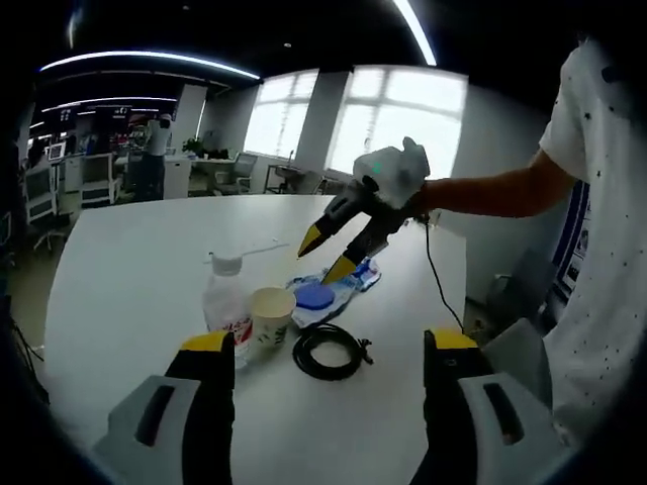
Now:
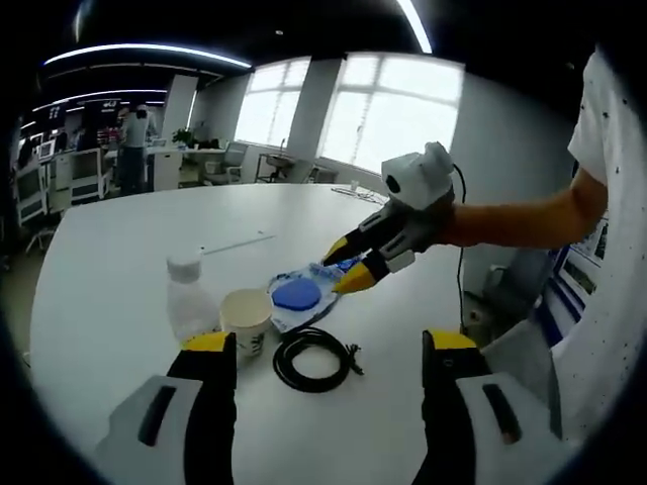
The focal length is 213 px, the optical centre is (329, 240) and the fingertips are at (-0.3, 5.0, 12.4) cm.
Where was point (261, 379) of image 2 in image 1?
[282, 368]
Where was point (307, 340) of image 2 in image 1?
[323, 335]
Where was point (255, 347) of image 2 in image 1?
[278, 338]
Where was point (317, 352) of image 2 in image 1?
[332, 345]
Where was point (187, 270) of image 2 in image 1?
[231, 264]
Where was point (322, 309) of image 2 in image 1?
[337, 308]
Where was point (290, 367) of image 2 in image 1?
[308, 357]
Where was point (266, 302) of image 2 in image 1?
[290, 298]
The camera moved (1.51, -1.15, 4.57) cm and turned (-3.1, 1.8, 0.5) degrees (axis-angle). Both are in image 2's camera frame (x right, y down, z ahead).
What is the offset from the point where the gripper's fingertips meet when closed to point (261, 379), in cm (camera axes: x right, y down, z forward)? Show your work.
Same point in image 1: (282, 368)
Lens distortion: too large to triangulate
Depth by eye ≈ 22.9 cm
Right of the camera ≈ -9.0 cm
Down from the camera ≈ 18.6 cm
Offset = (right, down, depth) − fingertips = (-9.0, 18.6, 22.9) − (-0.3, 5.0, 12.4) = (-8.7, 13.6, 10.5) cm
Between the fingers? no
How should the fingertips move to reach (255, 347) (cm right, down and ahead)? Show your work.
Same point in image 1: (278, 338)
Lens distortion: too large to triangulate
Depth by eye ≈ 24.8 cm
Right of the camera ≈ -9.9 cm
Down from the camera ≈ 14.4 cm
Offset = (right, down, depth) − fingertips = (-9.9, 14.4, 24.8) − (-0.3, 5.0, 12.4) = (-9.6, 9.4, 12.4) cm
Between the fingers? no
